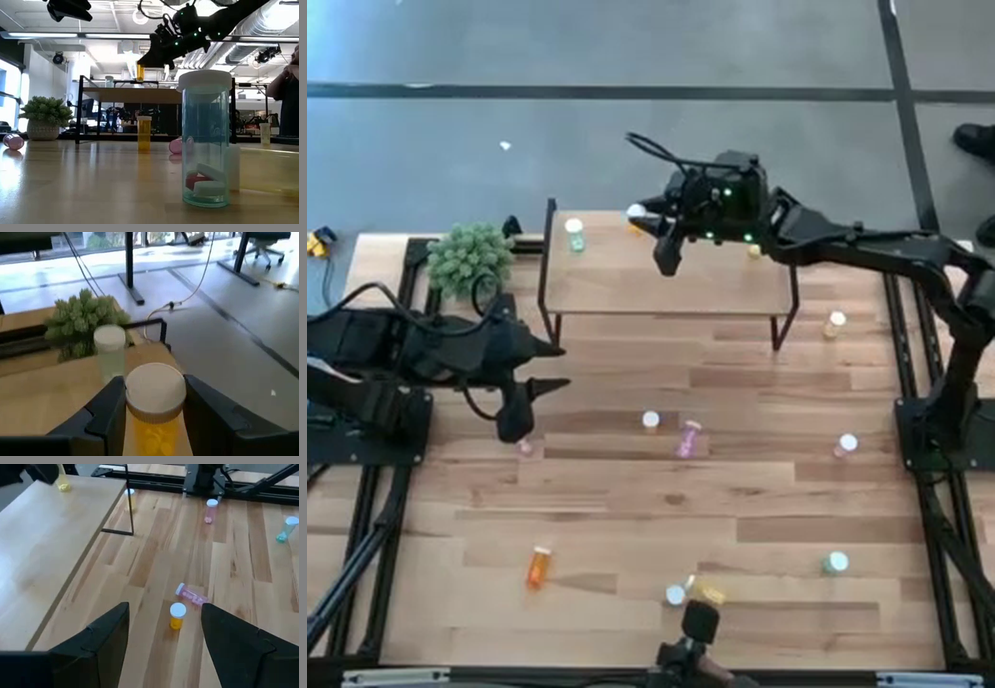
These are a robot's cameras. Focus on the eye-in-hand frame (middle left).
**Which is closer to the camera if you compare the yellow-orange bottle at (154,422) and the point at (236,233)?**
yellow-orange bottle at (154,422)

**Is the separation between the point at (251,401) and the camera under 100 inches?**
Yes.

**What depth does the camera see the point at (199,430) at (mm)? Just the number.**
81

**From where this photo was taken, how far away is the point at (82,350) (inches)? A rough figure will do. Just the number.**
14

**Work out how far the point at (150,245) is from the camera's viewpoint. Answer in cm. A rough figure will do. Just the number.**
356

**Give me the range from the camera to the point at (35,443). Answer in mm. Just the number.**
34

